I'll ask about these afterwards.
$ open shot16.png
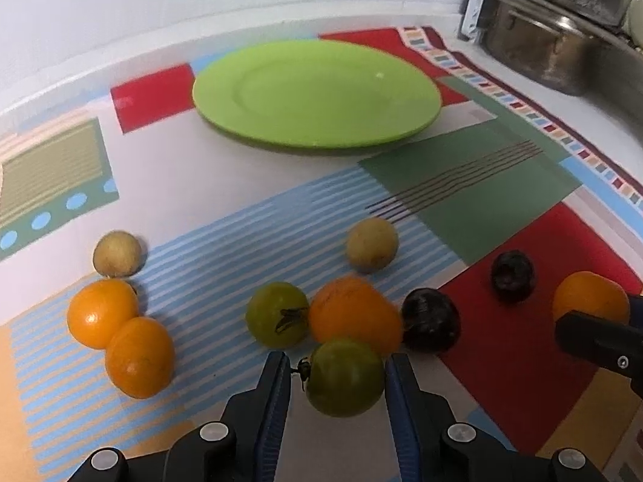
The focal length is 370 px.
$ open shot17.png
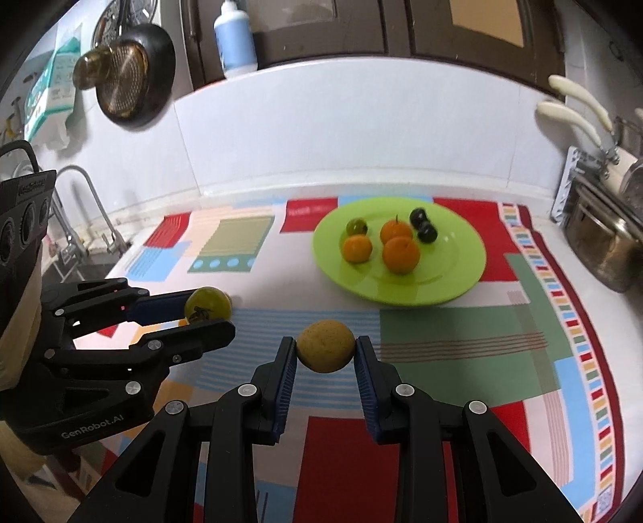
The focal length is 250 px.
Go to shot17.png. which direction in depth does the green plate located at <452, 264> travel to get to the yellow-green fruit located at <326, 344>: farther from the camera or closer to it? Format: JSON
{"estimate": "closer"}
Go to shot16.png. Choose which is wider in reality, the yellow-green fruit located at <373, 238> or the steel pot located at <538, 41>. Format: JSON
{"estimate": "steel pot"}
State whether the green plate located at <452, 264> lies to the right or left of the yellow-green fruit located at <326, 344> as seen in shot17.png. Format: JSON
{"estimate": "right"}
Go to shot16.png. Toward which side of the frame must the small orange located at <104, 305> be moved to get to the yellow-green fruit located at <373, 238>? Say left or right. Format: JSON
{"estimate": "right"}
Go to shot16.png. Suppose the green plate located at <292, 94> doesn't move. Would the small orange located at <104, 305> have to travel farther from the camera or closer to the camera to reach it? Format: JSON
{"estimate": "farther"}
